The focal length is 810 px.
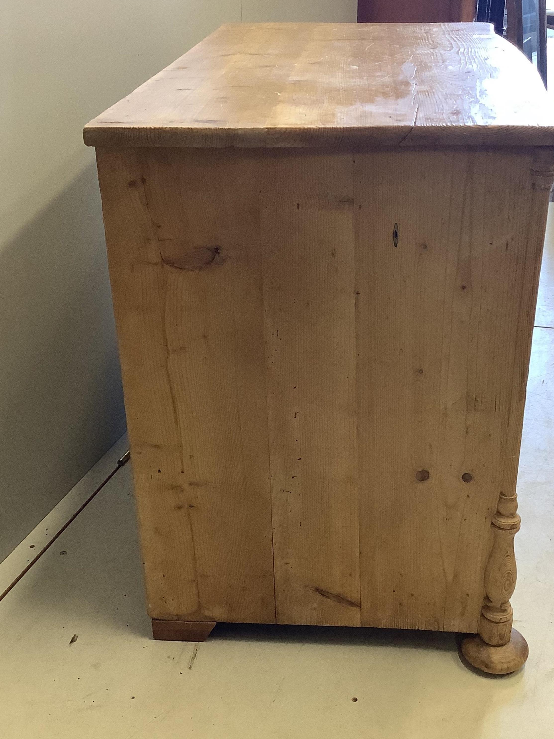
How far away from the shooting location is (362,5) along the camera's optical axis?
13.1ft

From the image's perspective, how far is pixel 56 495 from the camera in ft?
4.98

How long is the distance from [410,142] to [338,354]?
27 cm

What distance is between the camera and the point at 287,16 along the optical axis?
2.81 meters

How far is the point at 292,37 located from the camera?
63.8 inches

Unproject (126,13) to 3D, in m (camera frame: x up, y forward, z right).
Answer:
(0.69, 1.63, -0.29)

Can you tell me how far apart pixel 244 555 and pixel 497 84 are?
2.41 ft

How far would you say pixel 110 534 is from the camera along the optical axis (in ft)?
4.75

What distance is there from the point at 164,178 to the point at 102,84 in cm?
70

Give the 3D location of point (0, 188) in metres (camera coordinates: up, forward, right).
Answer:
(0.28, 1.29, -0.43)

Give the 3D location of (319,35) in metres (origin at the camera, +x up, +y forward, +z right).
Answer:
(0.66, 1.64, 0.08)

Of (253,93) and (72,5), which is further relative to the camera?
(72,5)

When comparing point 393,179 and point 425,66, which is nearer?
point 393,179

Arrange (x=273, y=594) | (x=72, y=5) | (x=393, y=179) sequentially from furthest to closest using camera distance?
(x=72, y=5), (x=273, y=594), (x=393, y=179)

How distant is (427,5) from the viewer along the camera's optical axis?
3.91 meters

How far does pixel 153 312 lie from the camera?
3.38ft

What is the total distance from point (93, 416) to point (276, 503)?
2.10 ft

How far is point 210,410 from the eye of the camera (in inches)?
42.1

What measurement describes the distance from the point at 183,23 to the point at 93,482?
107 centimetres

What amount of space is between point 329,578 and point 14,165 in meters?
0.81

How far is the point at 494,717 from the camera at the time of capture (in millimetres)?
1052

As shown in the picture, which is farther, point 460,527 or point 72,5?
point 72,5

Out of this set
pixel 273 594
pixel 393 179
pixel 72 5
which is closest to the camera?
pixel 393 179
